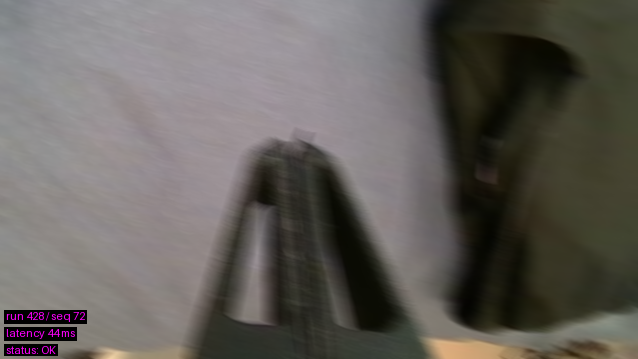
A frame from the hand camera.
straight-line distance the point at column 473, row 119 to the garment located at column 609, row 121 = 4.8 inches
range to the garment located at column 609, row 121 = 14.9 inches
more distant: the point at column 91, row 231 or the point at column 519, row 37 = The point at column 519, row 37
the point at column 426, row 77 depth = 12.6 inches
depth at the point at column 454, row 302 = 13.8 inches
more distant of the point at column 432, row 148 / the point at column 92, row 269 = The point at column 432, row 148
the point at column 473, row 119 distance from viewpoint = 12.2 inches
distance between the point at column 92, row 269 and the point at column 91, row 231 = 0.8 inches
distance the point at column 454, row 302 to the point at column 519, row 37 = 6.3 inches
